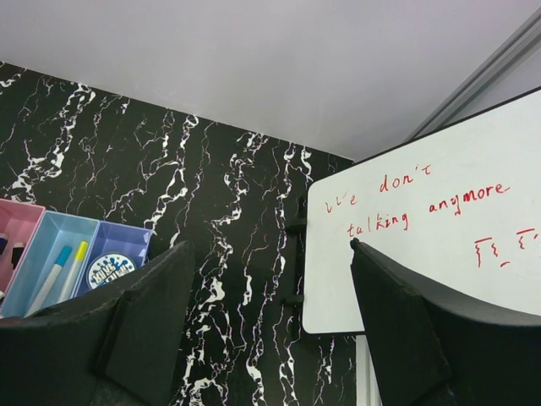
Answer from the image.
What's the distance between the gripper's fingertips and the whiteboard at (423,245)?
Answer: 37.3 cm
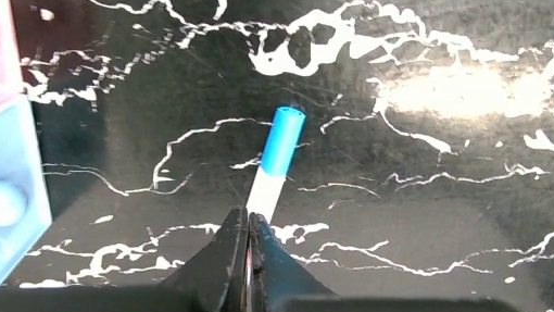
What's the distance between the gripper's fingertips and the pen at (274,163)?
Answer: 5.2 cm
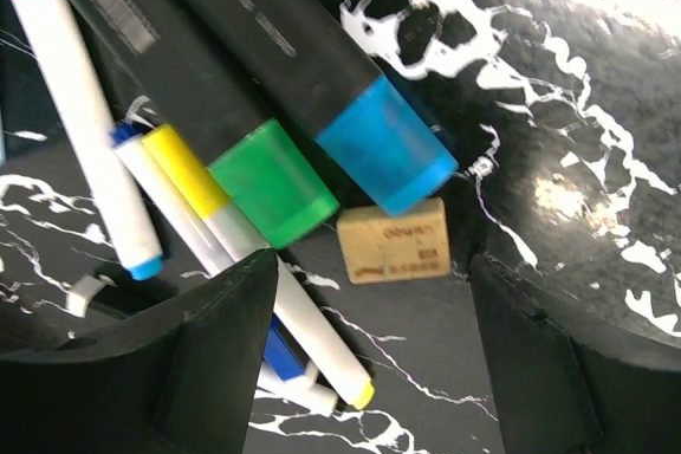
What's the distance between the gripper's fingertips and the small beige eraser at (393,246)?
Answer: 1.1 cm
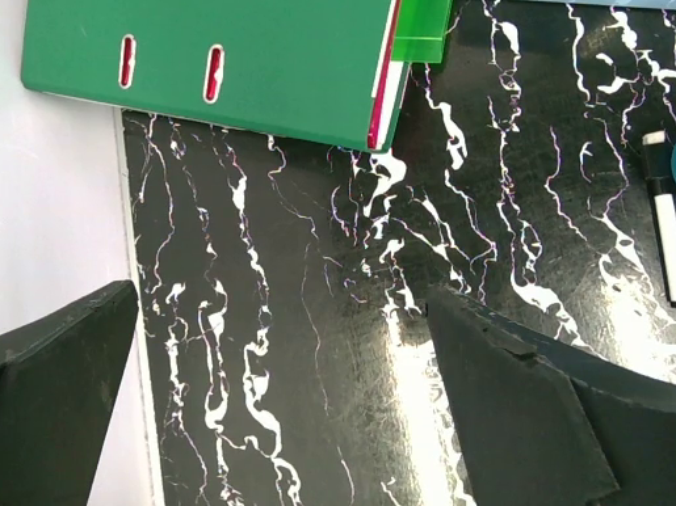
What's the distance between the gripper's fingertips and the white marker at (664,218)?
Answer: 29.4 cm
